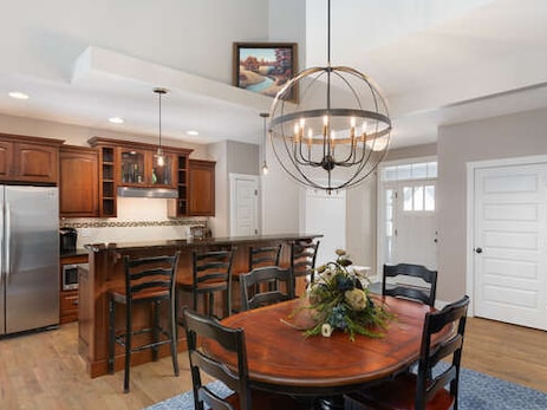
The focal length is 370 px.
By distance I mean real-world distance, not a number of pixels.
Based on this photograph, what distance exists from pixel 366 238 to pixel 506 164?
9.96ft

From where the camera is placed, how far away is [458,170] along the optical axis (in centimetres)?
496

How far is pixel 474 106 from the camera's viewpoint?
4.13 meters

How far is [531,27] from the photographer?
2708 millimetres

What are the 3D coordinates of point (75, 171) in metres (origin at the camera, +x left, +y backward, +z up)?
(2.58, -5.11, 0.43)

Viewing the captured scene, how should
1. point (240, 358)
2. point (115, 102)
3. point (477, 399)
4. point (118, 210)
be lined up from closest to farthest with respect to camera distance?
1. point (240, 358)
2. point (477, 399)
3. point (115, 102)
4. point (118, 210)

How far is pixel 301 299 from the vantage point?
2.28 metres

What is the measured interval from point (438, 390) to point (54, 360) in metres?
3.50

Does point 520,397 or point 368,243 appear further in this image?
point 368,243

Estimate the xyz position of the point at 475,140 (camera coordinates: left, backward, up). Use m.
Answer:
(-2.71, -4.77, 0.87)

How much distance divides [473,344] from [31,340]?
15.8ft

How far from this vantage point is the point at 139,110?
450cm

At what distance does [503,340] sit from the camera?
3847 millimetres

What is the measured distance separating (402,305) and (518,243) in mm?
2896

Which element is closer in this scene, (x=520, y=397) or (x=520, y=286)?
(x=520, y=397)

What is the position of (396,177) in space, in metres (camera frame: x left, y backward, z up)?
(-2.33, -6.83, 0.51)

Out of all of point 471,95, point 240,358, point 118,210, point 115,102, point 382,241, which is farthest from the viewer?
point 382,241

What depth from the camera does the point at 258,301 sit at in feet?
8.42

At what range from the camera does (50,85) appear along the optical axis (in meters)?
3.72

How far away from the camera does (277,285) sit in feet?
13.4

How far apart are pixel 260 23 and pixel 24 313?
15.2ft

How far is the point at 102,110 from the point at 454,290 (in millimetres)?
5089

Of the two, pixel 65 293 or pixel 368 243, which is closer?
pixel 65 293
